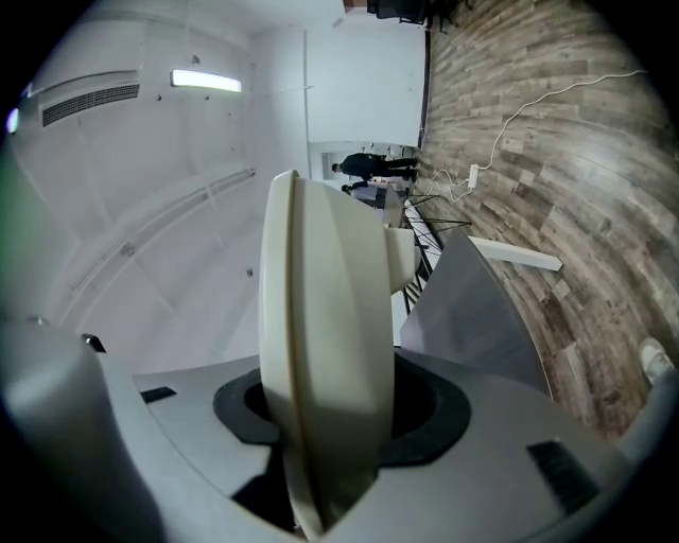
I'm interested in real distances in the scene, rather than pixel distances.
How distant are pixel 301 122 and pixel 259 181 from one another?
121.0cm

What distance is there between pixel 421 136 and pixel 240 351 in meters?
4.756

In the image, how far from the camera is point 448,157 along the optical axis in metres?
1.256

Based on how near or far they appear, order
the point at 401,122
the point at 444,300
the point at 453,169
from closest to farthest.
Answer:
the point at 444,300 → the point at 453,169 → the point at 401,122

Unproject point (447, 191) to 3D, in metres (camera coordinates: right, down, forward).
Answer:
(1.057, -0.768, 1.367)

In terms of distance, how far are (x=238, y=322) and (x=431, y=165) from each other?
389.7cm

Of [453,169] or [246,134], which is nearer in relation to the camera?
[453,169]

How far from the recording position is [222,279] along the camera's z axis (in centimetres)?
212.9

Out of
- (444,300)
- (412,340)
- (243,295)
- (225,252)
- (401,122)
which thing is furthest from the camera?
(243,295)

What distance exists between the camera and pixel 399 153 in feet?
8.117

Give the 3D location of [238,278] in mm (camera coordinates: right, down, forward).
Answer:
(-1845, 205, 2501)

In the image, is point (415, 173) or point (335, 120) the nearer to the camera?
point (335, 120)

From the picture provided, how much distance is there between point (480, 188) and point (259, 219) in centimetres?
333.4

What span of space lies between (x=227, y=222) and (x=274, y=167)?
3.792ft

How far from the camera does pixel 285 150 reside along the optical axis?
2061 mm

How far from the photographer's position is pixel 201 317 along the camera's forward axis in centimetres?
171.7

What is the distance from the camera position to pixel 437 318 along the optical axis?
46.8 cm

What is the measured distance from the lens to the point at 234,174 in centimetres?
188.2

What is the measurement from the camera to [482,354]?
0.243 meters

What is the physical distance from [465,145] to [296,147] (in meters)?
2.203

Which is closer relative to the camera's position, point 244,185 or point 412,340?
point 412,340

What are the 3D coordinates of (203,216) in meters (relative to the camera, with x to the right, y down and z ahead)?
(-1.829, -0.652, 1.635)

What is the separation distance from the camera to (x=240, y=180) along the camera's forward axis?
2.045 metres
